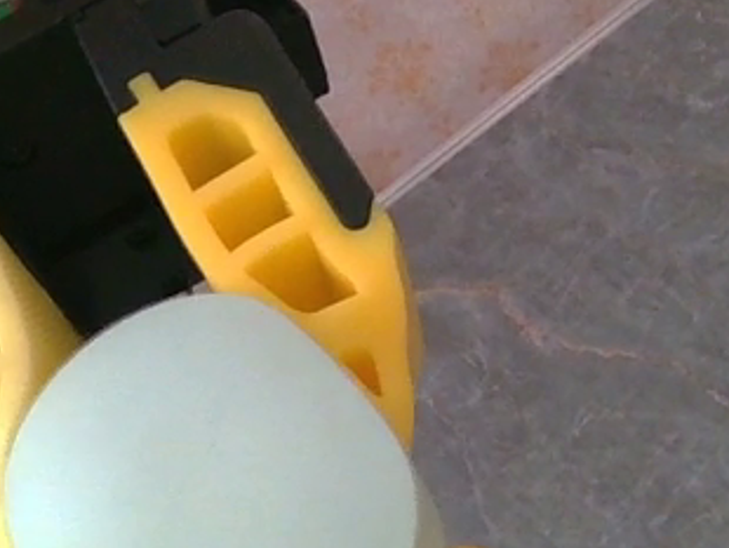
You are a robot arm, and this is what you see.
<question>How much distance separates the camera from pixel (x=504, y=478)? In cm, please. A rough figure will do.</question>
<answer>About 49 cm.</answer>
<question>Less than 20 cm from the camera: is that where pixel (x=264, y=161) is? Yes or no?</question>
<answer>Yes.</answer>
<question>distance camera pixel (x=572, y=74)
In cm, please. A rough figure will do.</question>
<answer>About 66 cm.</answer>
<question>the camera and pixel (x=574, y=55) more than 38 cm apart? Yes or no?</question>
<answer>Yes.</answer>
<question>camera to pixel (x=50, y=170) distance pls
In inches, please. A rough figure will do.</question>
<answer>About 6 in.</answer>
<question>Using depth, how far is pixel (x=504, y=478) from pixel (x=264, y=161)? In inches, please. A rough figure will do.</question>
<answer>About 16 in.</answer>
